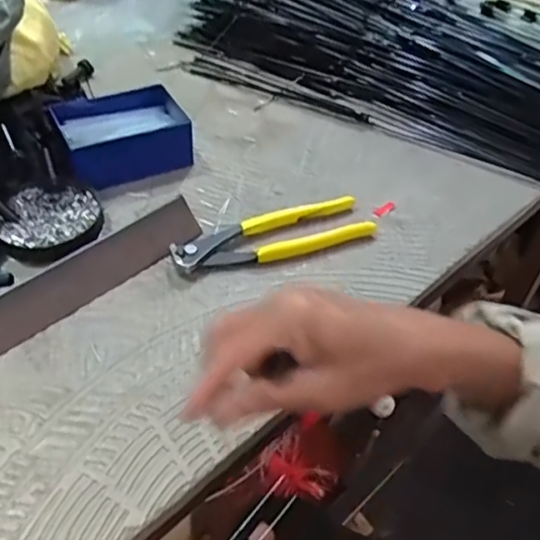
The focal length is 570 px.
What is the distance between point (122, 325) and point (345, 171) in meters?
0.27

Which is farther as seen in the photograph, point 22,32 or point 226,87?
point 226,87

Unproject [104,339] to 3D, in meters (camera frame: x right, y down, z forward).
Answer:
(-0.114, 0.048, 0.395)

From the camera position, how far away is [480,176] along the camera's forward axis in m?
0.55

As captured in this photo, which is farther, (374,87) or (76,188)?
(374,87)

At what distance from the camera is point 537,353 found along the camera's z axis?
29.7 centimetres

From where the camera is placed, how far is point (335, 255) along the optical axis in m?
0.46

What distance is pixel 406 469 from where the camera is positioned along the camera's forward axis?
1.08 m

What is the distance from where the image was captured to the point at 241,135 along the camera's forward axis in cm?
59.2

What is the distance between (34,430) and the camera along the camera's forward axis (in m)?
0.34

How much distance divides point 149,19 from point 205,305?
556 millimetres

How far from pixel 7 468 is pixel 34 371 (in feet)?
0.22

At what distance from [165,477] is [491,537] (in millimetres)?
940

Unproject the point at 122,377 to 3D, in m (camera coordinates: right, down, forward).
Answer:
(-0.096, 0.070, 0.373)

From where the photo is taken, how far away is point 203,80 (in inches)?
26.21

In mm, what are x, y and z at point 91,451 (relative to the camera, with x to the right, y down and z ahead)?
(-105, 106, 336)

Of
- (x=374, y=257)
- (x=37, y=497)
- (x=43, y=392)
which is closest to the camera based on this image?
(x=37, y=497)

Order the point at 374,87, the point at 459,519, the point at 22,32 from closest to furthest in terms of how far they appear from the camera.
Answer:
the point at 22,32 < the point at 374,87 < the point at 459,519

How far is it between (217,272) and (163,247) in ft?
0.15

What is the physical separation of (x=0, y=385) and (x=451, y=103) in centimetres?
51.0

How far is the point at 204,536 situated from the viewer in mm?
1037

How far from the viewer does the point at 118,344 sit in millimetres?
392

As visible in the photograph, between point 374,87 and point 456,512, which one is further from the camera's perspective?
point 456,512
